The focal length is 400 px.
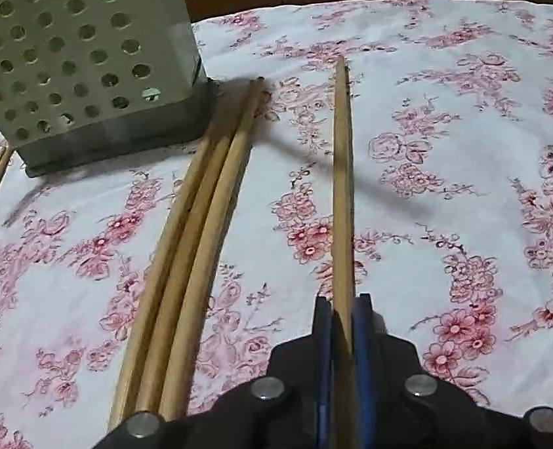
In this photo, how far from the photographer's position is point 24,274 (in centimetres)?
17.6

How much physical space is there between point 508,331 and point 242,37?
0.845 feet

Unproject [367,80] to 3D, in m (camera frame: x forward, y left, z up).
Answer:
(0.216, -0.050, 0.082)

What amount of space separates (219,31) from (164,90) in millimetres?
131

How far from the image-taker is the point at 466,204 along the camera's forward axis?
15.1 centimetres

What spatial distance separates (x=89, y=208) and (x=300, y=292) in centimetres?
12.2

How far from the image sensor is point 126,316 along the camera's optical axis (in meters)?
0.151

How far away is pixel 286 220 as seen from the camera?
0.165 metres

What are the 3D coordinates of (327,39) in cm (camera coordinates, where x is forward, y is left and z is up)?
(25.3, -3.1, 12.6)

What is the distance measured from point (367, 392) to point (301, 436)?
1.9cm

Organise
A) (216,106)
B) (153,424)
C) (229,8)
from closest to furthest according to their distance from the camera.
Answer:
(153,424) → (216,106) → (229,8)

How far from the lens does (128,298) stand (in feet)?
0.512

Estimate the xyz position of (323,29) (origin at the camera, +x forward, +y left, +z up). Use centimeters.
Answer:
(26.3, -3.0, 13.9)

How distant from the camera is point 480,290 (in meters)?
0.127

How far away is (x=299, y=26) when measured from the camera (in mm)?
272

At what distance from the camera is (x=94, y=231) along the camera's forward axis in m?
0.184

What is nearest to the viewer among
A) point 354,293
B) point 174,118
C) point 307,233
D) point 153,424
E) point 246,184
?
point 153,424

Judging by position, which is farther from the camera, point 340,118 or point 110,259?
point 340,118

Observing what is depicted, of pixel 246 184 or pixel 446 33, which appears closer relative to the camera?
pixel 246 184

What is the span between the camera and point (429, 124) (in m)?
0.185

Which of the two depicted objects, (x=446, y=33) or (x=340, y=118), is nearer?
(x=340, y=118)

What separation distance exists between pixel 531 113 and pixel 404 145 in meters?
0.079

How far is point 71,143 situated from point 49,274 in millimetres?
81
